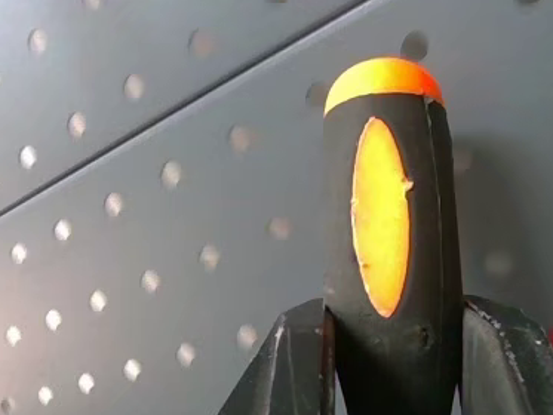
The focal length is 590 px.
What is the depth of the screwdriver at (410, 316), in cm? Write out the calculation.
Real size: about 2.0 cm
Opposite edges: (332, 317), (460, 316)
Apparent size = sqrt((460 - 332)^2 + (317 - 316)^2) = 128 px
Depth = focal length * real size / apparent size = 590 * 2.0 / 128 = 9.2 cm
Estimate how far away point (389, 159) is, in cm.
8.9
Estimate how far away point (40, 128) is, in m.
0.168
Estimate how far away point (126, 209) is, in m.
0.164
